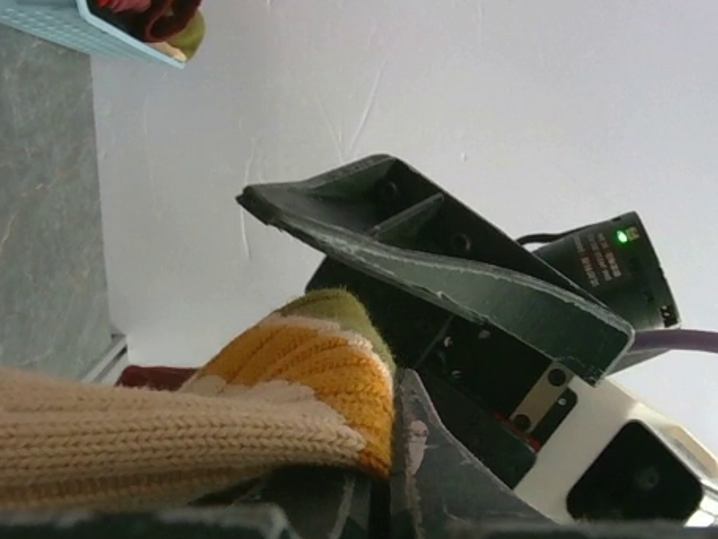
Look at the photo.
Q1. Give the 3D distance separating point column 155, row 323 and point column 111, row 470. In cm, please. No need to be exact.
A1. 69 centimeters

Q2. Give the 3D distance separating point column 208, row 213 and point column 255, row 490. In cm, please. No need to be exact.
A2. 66 centimeters

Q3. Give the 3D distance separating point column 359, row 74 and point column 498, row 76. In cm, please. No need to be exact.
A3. 14 centimeters

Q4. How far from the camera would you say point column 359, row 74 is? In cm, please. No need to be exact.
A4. 70 centimeters

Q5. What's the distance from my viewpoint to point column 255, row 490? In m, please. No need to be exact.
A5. 0.08 meters

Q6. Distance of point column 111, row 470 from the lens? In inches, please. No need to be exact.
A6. 3 inches

